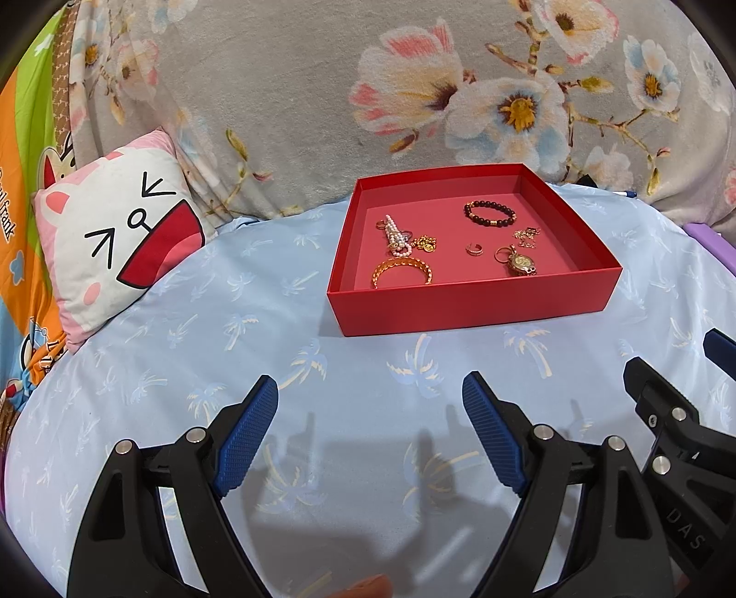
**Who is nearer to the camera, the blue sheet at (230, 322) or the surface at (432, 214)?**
The blue sheet at (230, 322) sits closer.

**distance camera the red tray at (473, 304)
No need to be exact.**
19 cm from the camera.

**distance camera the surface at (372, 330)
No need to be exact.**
22 cm or so.

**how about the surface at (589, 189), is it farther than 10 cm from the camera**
Yes.

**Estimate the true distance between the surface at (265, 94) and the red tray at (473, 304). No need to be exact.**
About 44 cm.

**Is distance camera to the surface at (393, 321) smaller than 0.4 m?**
Yes.

